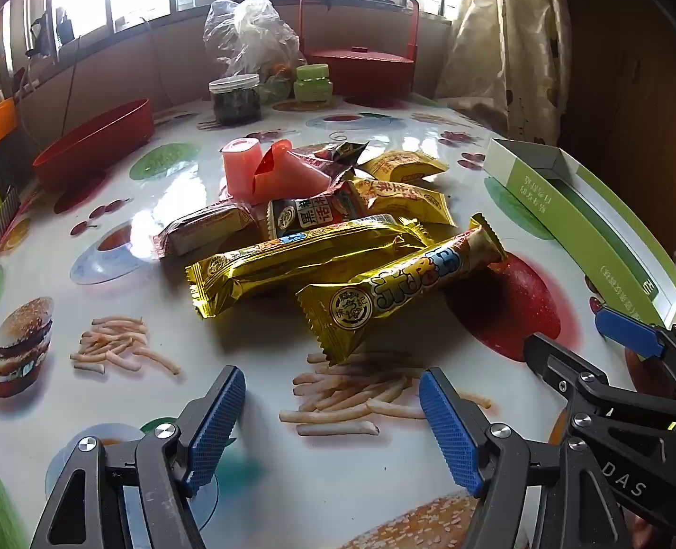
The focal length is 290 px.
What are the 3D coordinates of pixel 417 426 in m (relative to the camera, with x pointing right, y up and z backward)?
(0.034, -0.063, -0.106)

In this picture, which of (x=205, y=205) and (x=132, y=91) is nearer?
(x=205, y=205)

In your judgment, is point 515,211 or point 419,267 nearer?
point 419,267

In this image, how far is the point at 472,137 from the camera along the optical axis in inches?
13.04

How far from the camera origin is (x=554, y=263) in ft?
0.583

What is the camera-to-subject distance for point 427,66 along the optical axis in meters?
0.641

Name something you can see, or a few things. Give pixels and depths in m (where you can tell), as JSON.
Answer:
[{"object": "curtain", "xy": [498, 49]}, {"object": "red bowl", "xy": [95, 144]}, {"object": "plastic bag", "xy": [247, 35]}, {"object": "brown packet", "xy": [204, 229], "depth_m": 0.163}, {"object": "red lidded basket", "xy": [361, 68], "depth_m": 0.398}, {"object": "dark jar", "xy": [235, 99], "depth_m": 0.319}]

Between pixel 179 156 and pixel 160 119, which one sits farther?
pixel 160 119

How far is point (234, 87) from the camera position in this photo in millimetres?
303

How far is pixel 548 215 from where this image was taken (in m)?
0.200

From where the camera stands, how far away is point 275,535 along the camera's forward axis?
7.3cm

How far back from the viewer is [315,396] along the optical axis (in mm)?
114

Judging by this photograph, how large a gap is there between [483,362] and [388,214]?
0.329 feet

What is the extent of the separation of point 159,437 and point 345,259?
0.116 meters

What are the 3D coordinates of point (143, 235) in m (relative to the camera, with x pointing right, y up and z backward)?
(-0.144, 0.032, -0.181)

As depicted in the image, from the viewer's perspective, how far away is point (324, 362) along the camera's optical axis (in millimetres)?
126

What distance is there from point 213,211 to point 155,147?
246 millimetres

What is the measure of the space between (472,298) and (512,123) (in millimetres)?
673
